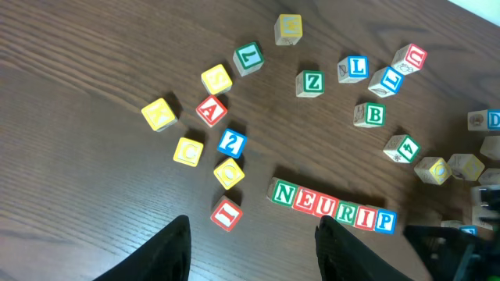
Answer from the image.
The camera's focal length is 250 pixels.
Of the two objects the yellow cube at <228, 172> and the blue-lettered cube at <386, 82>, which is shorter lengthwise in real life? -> the yellow cube
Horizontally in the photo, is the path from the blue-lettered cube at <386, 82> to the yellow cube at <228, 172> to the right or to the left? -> left
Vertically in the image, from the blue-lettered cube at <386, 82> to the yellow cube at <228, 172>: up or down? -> down
